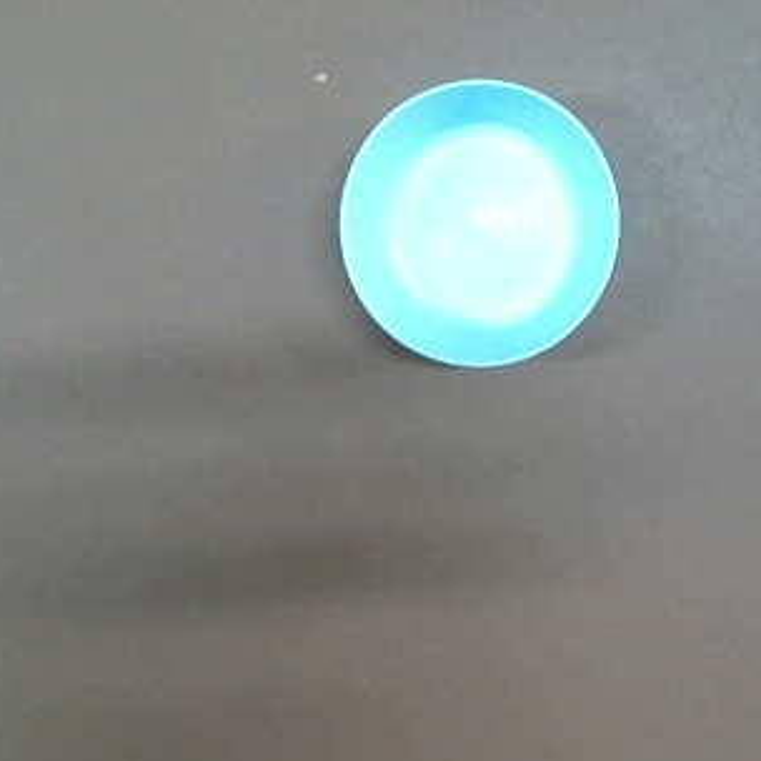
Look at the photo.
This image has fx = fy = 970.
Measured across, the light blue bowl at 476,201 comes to 4.9 in.
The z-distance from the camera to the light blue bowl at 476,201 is 17.5 in.
